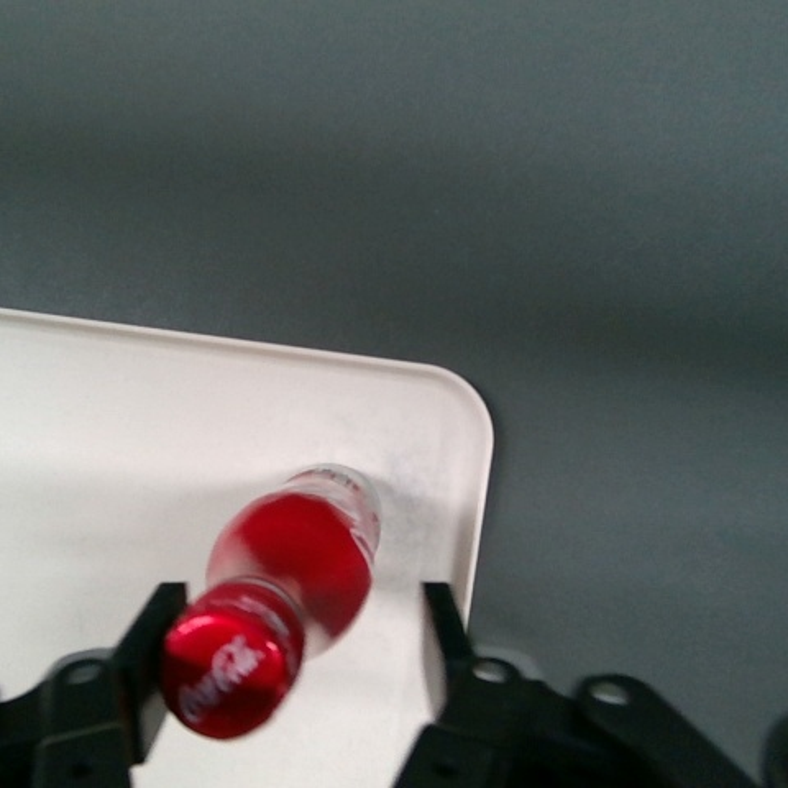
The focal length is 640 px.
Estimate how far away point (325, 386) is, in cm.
30.6
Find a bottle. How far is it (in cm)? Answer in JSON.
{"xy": [296, 567], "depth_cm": 18.5}
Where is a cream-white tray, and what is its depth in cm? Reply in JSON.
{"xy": [0, 444], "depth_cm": 32.1}
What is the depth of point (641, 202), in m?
0.295
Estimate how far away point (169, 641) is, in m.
0.127
